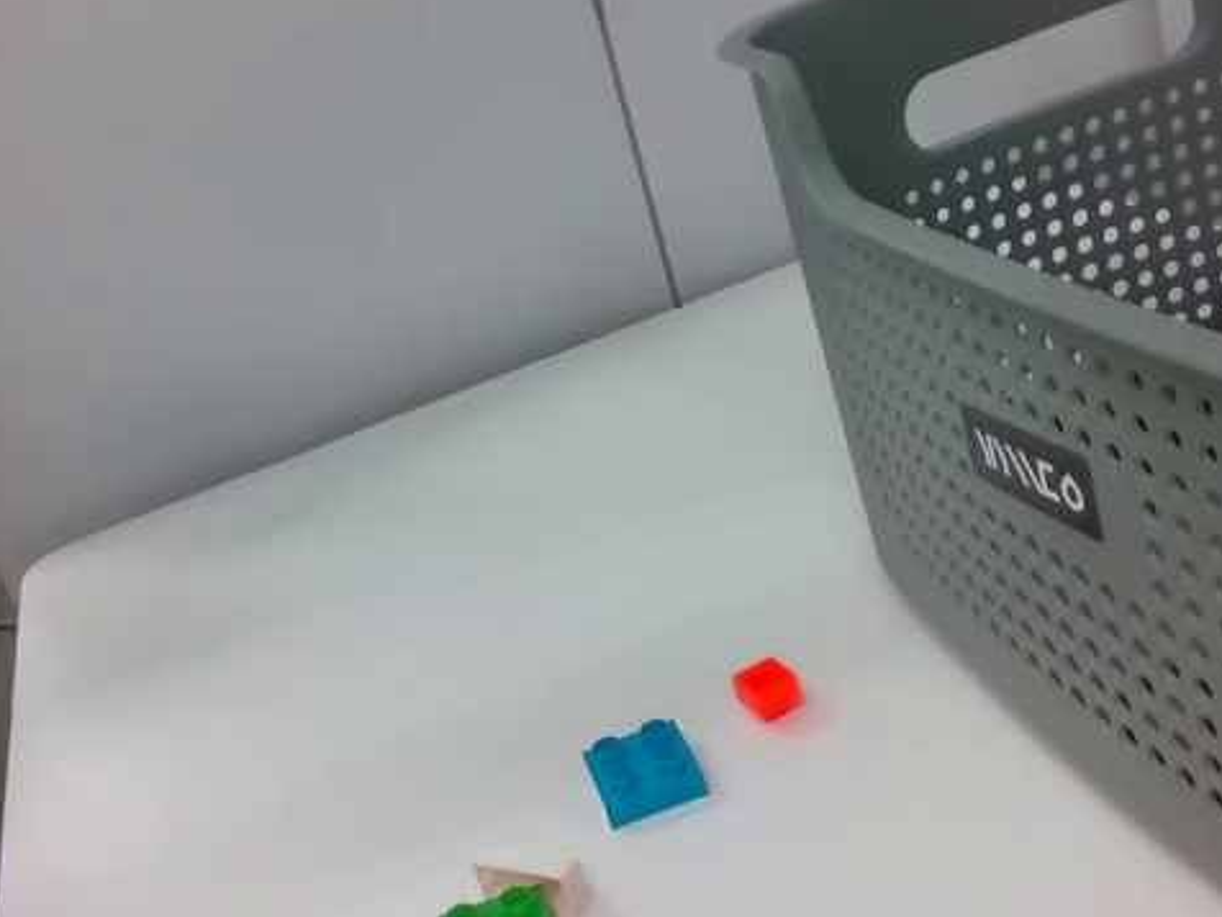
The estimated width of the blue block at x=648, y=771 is 3.2 cm.
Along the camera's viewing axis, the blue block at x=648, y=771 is 48.3 cm out.
